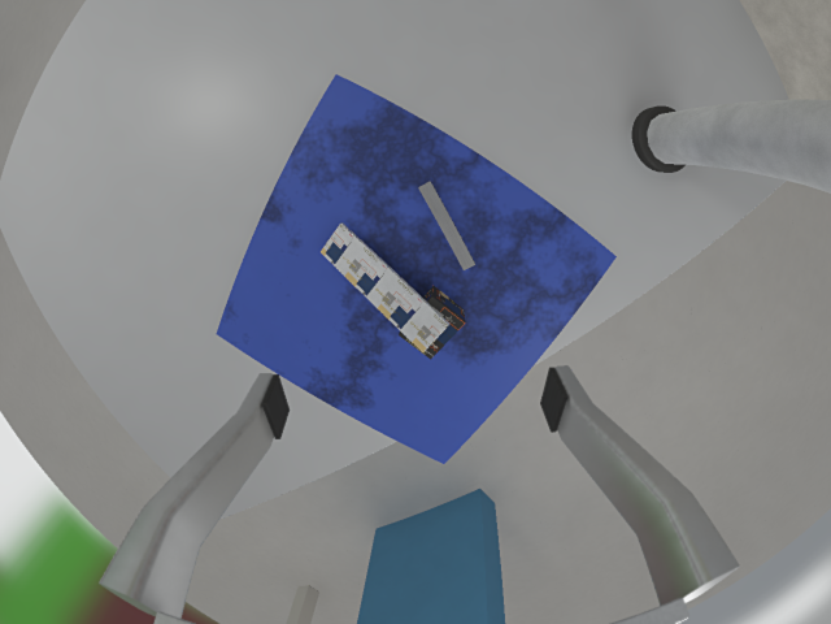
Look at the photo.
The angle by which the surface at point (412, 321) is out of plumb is 72 degrees.
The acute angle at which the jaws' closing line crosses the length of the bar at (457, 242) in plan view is 62 degrees.
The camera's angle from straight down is 22 degrees.
